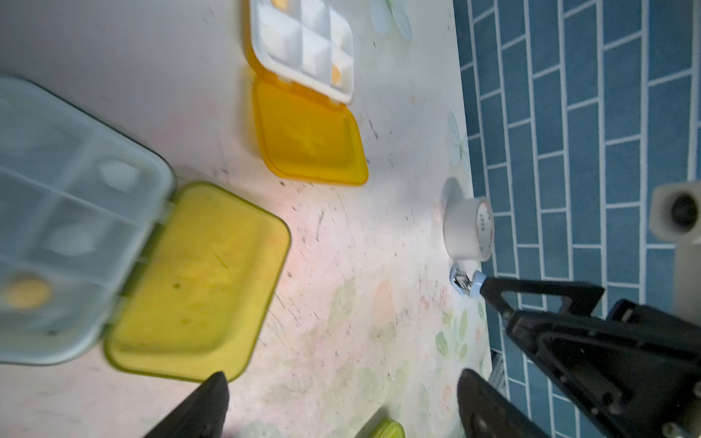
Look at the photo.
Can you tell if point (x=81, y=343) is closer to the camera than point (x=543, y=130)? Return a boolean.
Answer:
True
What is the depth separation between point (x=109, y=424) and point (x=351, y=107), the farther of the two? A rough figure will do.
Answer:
121 mm.
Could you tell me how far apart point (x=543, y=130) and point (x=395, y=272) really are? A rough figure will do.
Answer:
384 mm.
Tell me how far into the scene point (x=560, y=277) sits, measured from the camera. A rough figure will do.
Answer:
464 mm.
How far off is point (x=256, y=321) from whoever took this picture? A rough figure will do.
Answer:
171 mm.
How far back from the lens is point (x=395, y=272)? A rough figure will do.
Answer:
287 mm.
